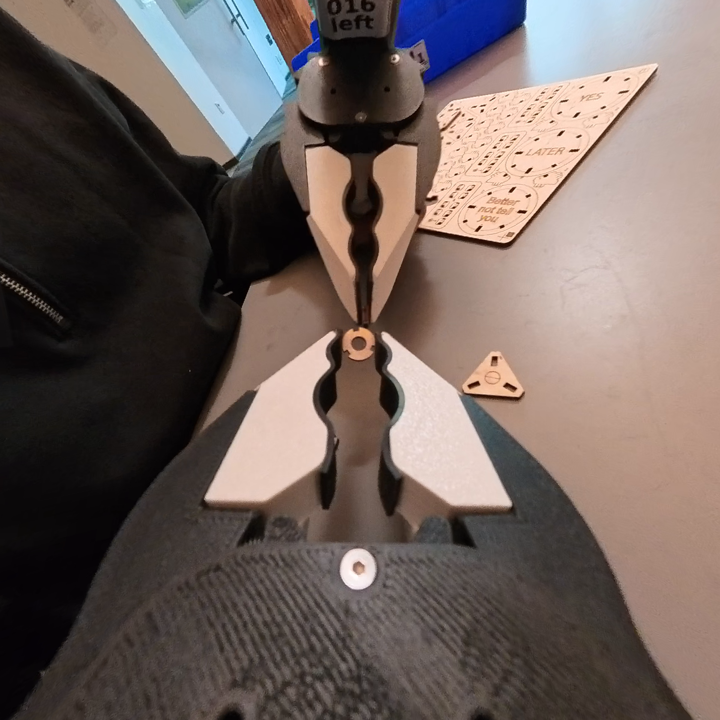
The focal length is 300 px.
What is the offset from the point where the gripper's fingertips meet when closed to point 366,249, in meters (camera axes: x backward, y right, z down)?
(-0.130, 0.006, -0.089)

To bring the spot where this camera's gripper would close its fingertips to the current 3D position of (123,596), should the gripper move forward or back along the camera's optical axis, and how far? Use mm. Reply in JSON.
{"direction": "back", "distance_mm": 103}

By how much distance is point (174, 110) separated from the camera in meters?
3.165

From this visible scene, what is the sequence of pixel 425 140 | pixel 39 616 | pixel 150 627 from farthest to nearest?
1. pixel 39 616
2. pixel 425 140
3. pixel 150 627

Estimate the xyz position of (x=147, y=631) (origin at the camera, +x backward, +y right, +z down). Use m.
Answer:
(-0.043, -0.030, 0.039)

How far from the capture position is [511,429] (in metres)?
0.146

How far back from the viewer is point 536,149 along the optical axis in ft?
0.771

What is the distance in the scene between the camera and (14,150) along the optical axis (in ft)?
0.680

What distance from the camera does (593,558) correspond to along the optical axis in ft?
0.180

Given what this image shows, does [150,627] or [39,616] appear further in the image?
[39,616]

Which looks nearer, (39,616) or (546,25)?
(39,616)

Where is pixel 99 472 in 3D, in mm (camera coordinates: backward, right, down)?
(-206, -178, 77)

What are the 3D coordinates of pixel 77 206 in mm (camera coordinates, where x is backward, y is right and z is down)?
(-232, -217, -118)

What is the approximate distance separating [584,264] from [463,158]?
6.64 inches

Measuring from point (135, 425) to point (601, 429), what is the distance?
0.289 meters

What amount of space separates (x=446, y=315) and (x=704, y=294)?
0.116m

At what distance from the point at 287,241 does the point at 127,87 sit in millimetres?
4232

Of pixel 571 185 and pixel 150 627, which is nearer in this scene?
pixel 150 627

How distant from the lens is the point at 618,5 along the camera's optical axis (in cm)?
28.7

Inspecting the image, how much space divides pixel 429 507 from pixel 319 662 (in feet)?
0.112

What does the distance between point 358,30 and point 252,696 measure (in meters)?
0.258

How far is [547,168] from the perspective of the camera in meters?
0.219

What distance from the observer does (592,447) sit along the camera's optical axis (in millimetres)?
127

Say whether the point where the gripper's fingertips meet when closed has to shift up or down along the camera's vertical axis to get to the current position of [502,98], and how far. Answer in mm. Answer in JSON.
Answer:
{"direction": "up", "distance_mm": 242}

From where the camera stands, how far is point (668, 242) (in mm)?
155

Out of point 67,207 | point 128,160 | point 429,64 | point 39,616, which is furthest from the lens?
point 429,64

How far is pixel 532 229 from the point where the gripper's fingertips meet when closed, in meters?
0.144
